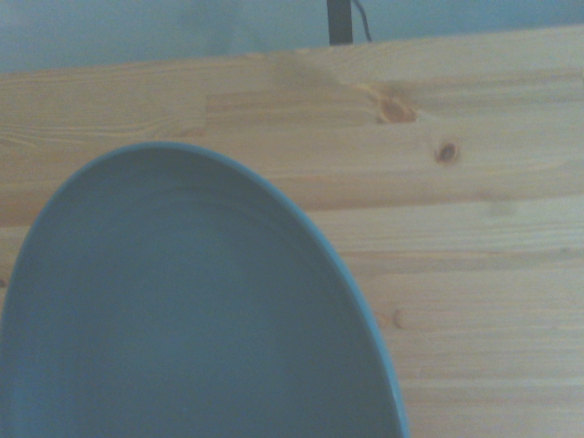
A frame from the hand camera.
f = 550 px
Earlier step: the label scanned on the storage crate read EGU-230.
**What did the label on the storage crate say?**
The storage crate's label read EGU-230.

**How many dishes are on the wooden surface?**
Just one.

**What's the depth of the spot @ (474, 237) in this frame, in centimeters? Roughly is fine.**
49cm

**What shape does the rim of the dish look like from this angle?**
A curved oval.

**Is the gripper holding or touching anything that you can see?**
No gripper fingers are in view, and nothing can be seen being held.

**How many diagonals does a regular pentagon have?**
A regular pentagon has five diagonals.

